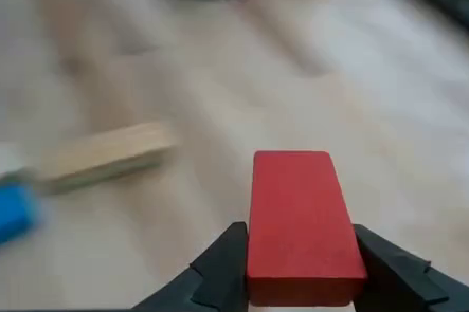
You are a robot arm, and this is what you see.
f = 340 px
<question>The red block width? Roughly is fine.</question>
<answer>Roughly 30 mm.</answer>
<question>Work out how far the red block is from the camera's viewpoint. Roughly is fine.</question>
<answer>Its depth is about 98 mm.</answer>
